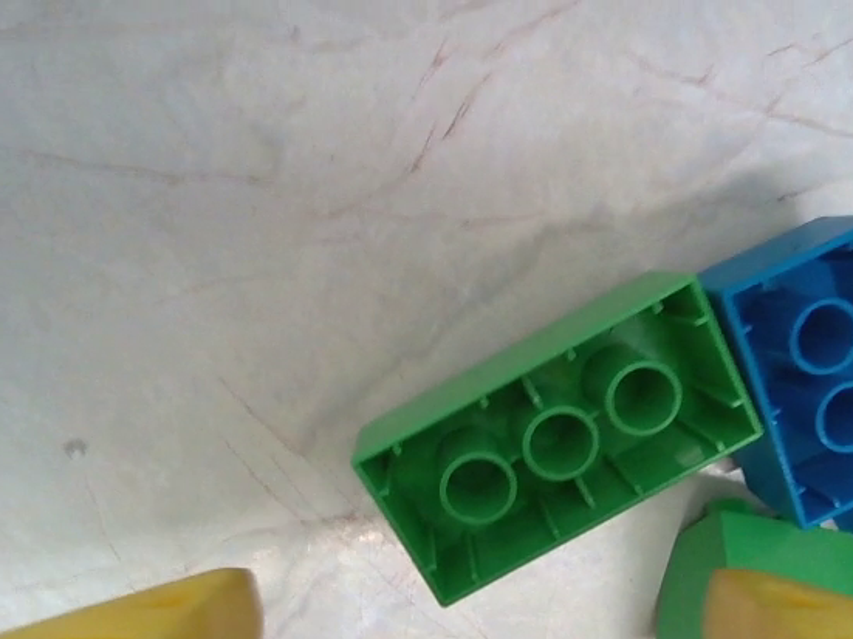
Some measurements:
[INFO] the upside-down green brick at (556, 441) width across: 4 cm.
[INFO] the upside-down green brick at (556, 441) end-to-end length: 6 cm.
